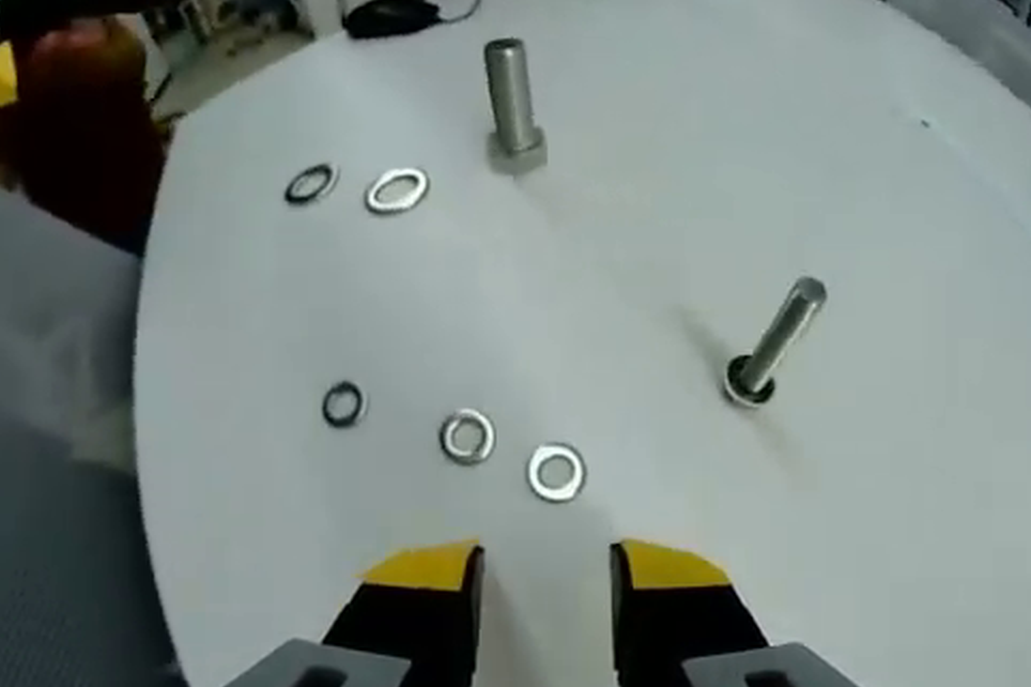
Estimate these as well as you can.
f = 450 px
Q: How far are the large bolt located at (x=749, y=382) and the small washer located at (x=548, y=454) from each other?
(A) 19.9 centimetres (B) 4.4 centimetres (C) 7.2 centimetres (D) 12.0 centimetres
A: C
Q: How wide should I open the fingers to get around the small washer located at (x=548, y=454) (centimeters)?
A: 1.8 centimetres
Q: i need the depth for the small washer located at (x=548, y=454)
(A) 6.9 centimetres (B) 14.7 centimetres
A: B
